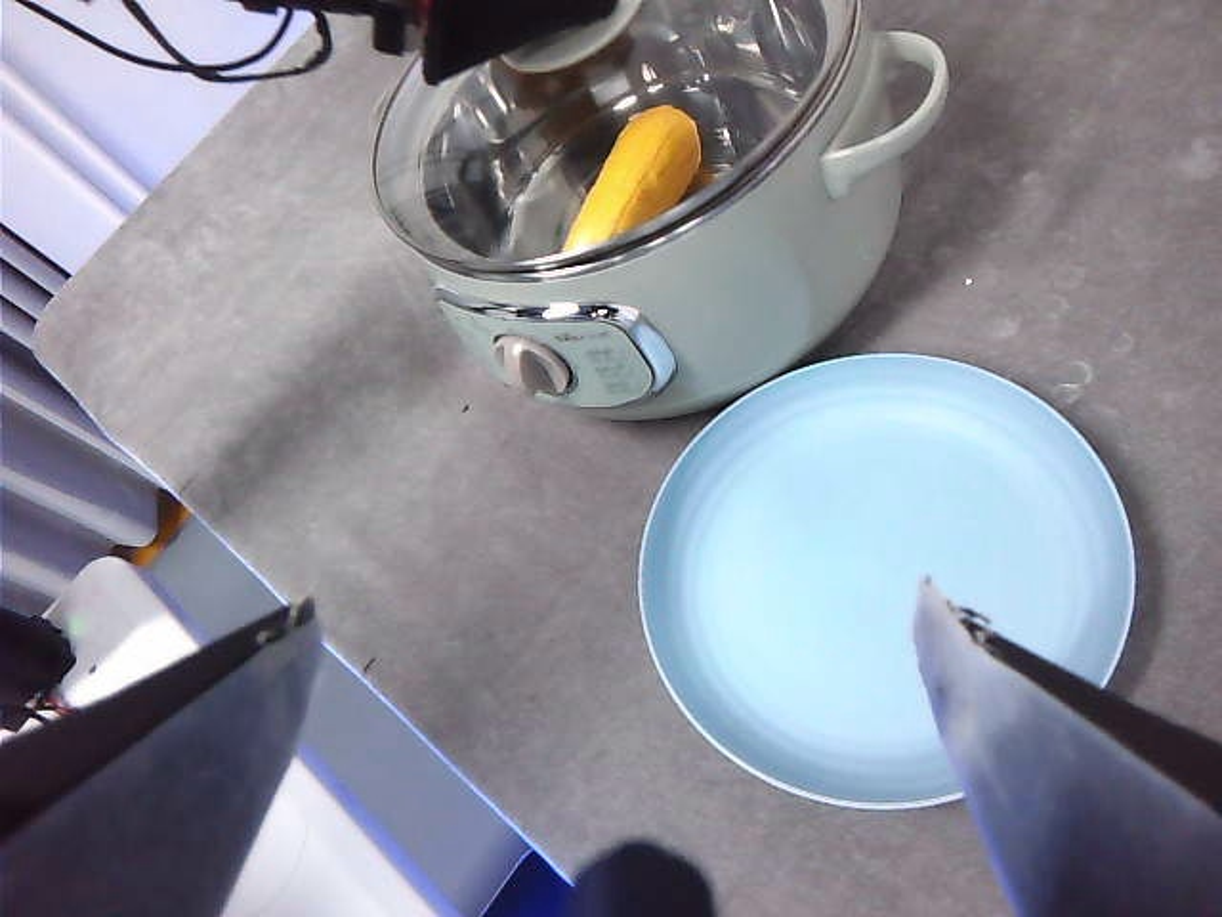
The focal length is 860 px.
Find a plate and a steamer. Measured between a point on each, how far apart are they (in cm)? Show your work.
Plate: at (890, 575), depth ≈ 37.5 cm
Steamer: at (762, 249), depth ≈ 35.9 cm
Offset across the image ≈ 15.0 cm
Depth offset = 37.5 − 35.9 = 1.6 cm
Total distance = √(offset across the image² + depth offset²) = √(15.0² + 1.6²) = 15.1 cm
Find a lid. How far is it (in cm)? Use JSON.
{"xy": [745, 77], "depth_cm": 47.4}
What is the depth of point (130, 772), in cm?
8.5
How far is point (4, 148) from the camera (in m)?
1.17
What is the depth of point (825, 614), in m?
0.38
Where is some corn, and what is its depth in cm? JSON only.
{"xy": [636, 172], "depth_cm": 44.1}
